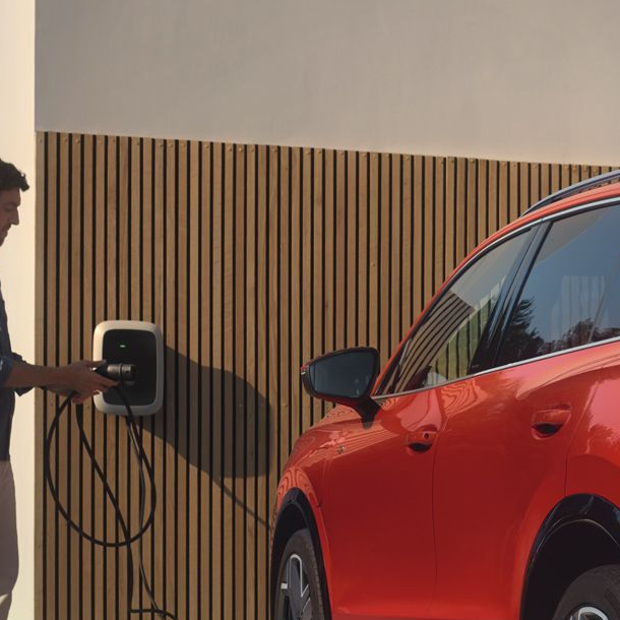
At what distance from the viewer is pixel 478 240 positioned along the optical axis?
360 inches

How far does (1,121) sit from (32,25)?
3.99 feet

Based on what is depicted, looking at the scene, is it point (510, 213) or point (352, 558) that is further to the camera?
point (510, 213)

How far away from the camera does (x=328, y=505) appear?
6058mm

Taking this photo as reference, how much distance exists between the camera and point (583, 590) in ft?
13.1

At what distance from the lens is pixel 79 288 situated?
8435mm

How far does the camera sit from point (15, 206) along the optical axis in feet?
22.2

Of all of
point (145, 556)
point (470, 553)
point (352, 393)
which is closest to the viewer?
point (470, 553)

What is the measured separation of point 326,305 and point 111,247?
115cm

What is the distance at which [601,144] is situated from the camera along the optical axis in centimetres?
947

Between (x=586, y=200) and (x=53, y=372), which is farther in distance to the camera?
(x=53, y=372)

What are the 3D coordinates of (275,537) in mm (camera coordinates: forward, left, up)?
(6746, 134, -891)

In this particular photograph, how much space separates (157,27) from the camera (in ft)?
28.5

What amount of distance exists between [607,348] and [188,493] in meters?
4.68

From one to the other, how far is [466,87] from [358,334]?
1.46 meters

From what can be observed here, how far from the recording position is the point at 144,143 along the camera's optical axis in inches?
339

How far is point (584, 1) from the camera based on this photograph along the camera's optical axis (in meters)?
9.49

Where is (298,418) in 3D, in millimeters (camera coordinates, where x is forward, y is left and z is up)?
(8771, 59, -551)

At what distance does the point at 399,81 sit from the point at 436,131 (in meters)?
0.32

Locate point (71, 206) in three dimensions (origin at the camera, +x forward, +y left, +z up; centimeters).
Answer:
(844, 115, 50)

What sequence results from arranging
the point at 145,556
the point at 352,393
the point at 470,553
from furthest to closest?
the point at 145,556, the point at 352,393, the point at 470,553

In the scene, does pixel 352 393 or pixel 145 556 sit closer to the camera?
pixel 352 393

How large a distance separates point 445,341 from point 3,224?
2.10 meters
